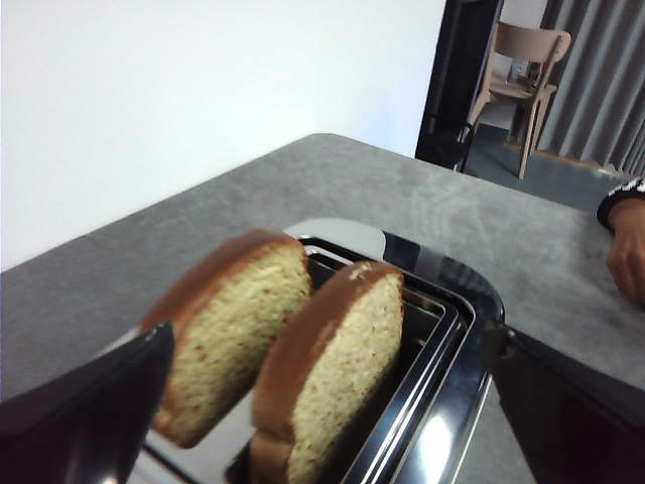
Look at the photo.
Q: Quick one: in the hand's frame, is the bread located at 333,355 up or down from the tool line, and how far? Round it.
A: Move 4 cm down.
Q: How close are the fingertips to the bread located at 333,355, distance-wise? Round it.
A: I estimate 5 cm.
